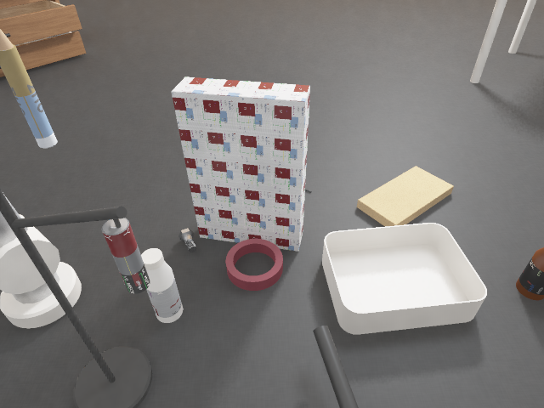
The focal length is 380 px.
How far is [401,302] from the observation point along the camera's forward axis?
2.073ft

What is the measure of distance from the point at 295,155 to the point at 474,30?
5.307 feet

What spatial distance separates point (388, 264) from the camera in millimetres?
693

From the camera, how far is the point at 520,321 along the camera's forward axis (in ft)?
1.982

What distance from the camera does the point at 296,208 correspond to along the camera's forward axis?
656mm

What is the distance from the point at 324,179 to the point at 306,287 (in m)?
0.316

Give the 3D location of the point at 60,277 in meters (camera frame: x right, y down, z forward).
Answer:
(-0.355, 0.124, 0.642)

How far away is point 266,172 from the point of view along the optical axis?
2.029 ft

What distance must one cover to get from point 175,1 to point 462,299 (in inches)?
89.52

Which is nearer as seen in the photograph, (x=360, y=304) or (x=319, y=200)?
(x=360, y=304)

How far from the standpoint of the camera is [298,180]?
0.616 m

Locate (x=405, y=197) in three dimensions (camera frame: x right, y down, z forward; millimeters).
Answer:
(283, -13, 807)

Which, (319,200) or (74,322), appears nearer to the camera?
(74,322)

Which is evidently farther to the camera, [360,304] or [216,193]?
[216,193]

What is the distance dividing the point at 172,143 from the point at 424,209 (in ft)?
2.157

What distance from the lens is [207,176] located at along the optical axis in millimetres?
650

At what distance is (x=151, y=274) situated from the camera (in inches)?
21.39
